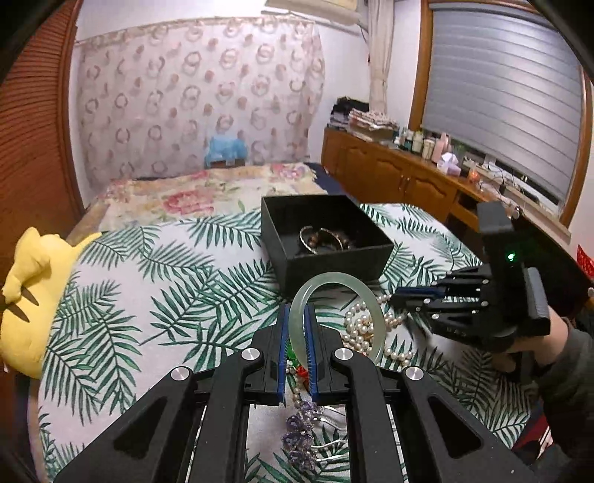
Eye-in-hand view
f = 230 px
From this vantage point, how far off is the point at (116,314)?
0.185 metres
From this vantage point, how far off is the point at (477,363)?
0.178 metres
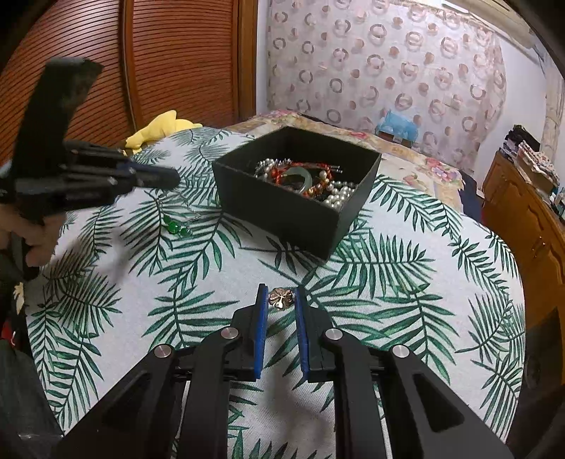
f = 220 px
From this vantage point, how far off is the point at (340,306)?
0.153 metres
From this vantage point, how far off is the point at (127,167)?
0.137 metres
